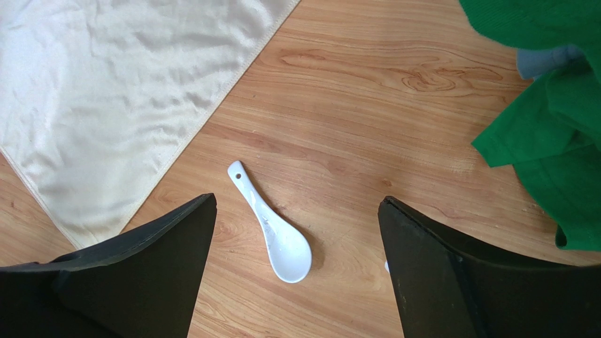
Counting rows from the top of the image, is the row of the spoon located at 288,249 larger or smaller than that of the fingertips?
larger
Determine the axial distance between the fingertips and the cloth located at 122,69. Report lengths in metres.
about 0.253 m
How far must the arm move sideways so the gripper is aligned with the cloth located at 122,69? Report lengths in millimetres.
left 220 mm
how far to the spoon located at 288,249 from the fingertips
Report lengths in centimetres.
about 15.6 cm
